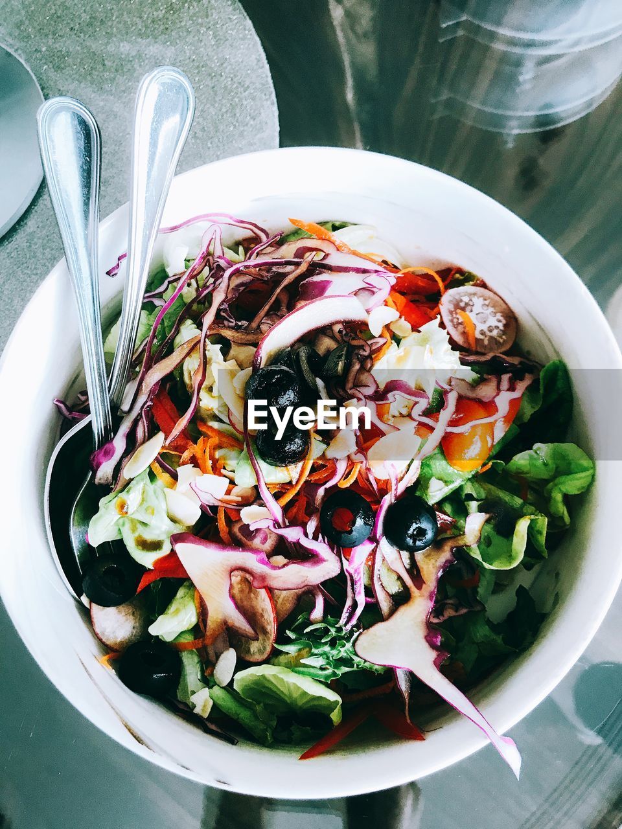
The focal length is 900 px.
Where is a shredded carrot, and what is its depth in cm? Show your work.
Location: (330, 238)
Endpoints: (289, 219), (378, 263)
Size in the image = √((378 − 289)² + (263 − 219)²) = 99 px
Real size ≈ 3.6 cm
Depth = focal length × real size ÷ size in the image = 900 × 3.6 ÷ 99 = 32.7 cm
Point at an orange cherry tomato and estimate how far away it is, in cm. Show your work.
Location: (470, 440)
Endpoints: (462, 471), (474, 400)
Size in the image = √((474 − 462)² + (471 − 400)²) = 72 px
Real size ≈ 2.5 cm
Depth = focal length × real size ÷ size in the image = 900 × 2.5 ÷ 72 = 31.2 cm
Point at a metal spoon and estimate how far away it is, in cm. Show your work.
Location: (145, 224)
Endpoints: (67, 585), (174, 70)
Size in the image = √((174 − 67)² + (585 − 70)²) = 526 px
Real size ≈ 18.0 cm
Depth = focal length × real size ÷ size in the image = 900 × 18.0 ÷ 526 = 30.8 cm
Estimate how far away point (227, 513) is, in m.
0.318
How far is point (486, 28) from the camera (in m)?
0.392
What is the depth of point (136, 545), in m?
0.315
